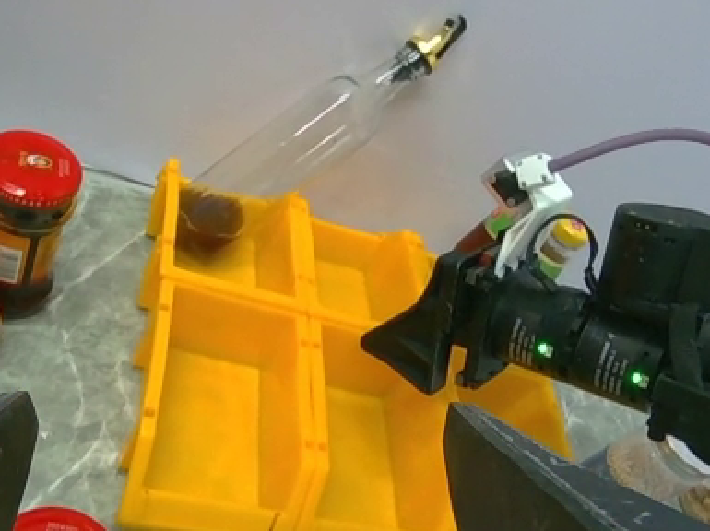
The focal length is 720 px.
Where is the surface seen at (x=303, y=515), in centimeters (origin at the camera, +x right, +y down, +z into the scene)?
(-3.5, 17.0, 47.8)

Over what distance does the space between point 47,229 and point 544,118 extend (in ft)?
1.60

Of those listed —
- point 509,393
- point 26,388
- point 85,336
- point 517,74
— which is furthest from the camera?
point 517,74

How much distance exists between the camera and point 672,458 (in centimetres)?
56.6

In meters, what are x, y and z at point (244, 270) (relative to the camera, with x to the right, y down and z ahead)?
(-0.104, 0.005, 0.669)

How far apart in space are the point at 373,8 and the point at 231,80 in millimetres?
136

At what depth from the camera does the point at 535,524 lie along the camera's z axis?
9.9 cm

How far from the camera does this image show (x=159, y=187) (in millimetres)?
621

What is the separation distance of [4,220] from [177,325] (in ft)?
0.52

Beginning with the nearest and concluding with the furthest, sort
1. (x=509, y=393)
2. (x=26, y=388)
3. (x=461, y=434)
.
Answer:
(x=461, y=434) → (x=26, y=388) → (x=509, y=393)

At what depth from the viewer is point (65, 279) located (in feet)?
1.88

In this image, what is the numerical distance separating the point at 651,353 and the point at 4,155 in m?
0.41

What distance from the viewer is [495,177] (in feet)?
1.59

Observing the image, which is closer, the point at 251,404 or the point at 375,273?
the point at 251,404

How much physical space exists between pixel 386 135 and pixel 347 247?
11.5 centimetres

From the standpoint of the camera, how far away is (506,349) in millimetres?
489

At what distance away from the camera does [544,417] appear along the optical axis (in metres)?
0.62

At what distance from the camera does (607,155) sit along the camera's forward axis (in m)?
0.79

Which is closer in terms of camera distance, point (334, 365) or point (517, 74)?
point (334, 365)

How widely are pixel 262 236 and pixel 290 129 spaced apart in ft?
0.34

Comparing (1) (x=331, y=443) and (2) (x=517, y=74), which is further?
(2) (x=517, y=74)

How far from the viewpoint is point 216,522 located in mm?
460

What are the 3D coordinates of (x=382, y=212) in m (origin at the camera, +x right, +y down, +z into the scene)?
(0.028, -0.055, 0.791)
